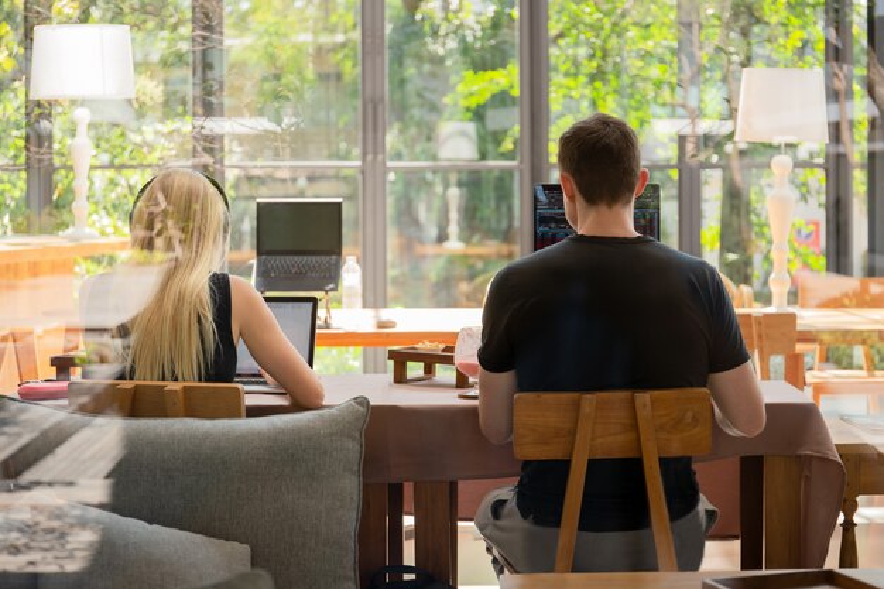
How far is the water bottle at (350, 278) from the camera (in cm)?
559.0
